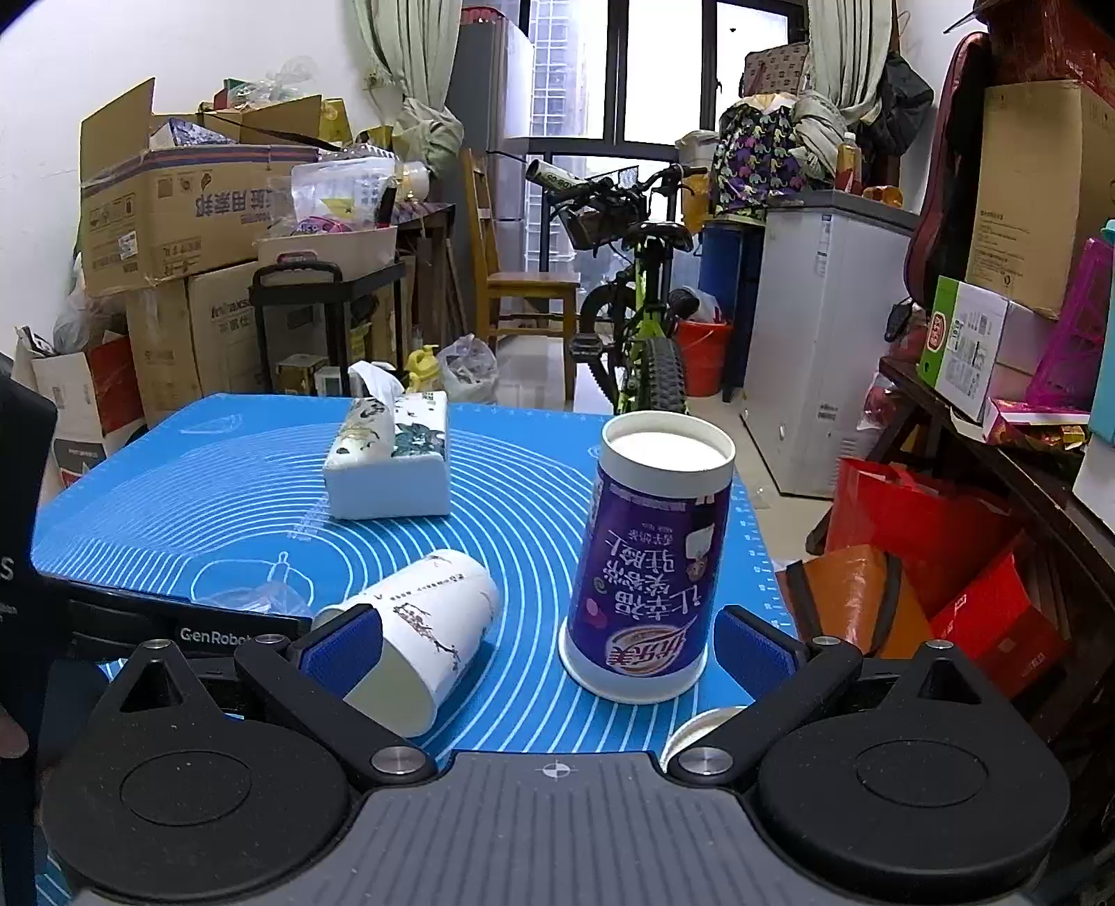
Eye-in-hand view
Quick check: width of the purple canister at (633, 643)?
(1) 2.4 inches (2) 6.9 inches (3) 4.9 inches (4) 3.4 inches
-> (1)
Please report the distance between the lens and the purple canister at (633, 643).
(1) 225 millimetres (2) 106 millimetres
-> (1)
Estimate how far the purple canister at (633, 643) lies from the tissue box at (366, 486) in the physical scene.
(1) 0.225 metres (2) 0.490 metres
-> (1)
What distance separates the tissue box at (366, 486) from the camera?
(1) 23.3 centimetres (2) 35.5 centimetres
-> (2)
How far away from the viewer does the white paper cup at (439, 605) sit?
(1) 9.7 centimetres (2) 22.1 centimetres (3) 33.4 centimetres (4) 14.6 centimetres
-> (2)
